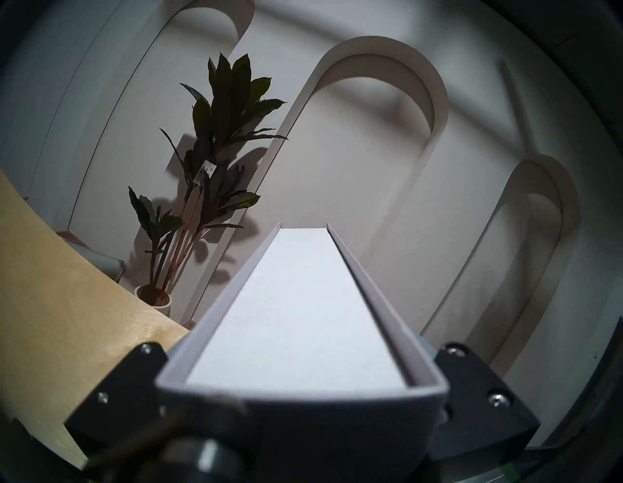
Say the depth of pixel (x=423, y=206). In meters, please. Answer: 1.281 m
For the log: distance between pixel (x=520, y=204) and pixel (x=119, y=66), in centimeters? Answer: 296.0 cm
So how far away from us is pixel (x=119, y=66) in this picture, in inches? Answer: 51.1 in
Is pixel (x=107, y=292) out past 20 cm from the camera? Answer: yep
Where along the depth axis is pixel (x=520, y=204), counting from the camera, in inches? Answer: 56.2 in
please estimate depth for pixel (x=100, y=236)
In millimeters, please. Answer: 1581 mm
